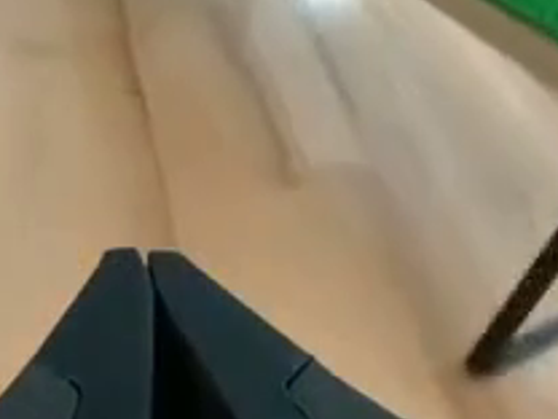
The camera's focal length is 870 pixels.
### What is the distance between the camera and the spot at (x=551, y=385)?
448 millimetres

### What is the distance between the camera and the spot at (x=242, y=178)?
490 millimetres

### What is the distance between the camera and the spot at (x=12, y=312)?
363 millimetres

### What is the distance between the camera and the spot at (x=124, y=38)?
564 millimetres

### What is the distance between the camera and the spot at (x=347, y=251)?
473 millimetres

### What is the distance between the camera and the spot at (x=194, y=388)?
78 millimetres

